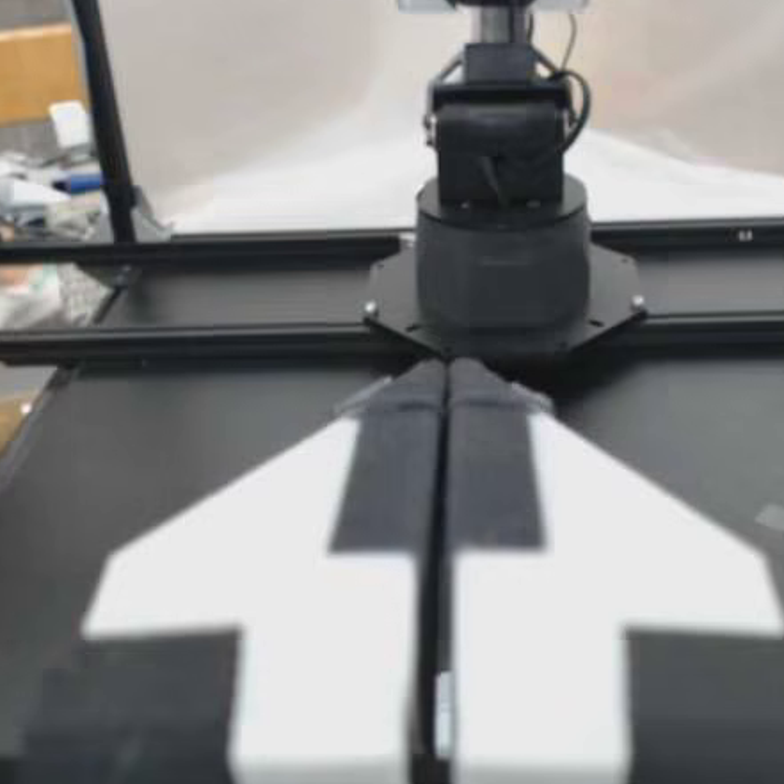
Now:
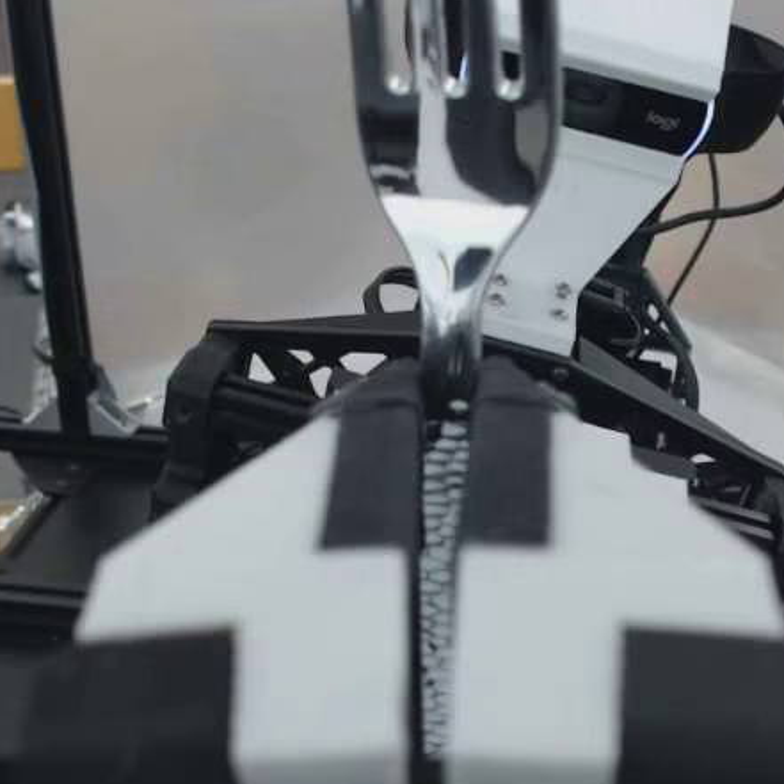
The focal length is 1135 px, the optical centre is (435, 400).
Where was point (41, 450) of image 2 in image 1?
[100, 259]
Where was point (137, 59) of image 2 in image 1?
out of view
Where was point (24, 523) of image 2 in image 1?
[99, 302]
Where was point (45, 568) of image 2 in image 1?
[124, 324]
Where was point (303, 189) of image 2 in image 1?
[279, 34]
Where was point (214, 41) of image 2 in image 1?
out of view
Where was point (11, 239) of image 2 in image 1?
out of view
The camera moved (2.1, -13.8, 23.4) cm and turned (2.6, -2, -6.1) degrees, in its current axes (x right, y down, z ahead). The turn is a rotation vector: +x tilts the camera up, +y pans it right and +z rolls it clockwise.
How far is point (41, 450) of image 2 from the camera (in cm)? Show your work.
In image 1: (100, 259)
Lens distortion: small
With the camera's turn undone = (100, 259) rotated by (-2.6, 2, 6.1) degrees = (158, 280)
Disparity in y = 280 − 450 = -170 px
Pixels from centre = 280 − 400 = -120 px
Depth = (focal length × move down − pixels from centre × move ahead) / disparity = (1135 × (-13.8) − (-120) × 23.4) / (-170) = (-15663 − (-2808)) / (-170) = -12855 / (-170) = 75.6 cm
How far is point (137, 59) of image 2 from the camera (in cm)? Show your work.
In image 1: out of view, so can't triangulate
Depth by eye ≈ 68.4 cm
